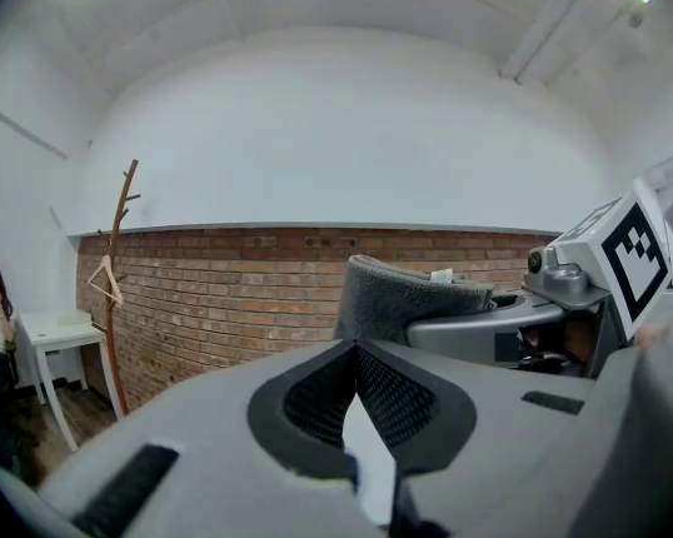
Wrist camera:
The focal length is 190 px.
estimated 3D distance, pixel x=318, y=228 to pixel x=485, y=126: 100 cm
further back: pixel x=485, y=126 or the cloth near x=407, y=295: pixel x=485, y=126
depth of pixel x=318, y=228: 85 cm
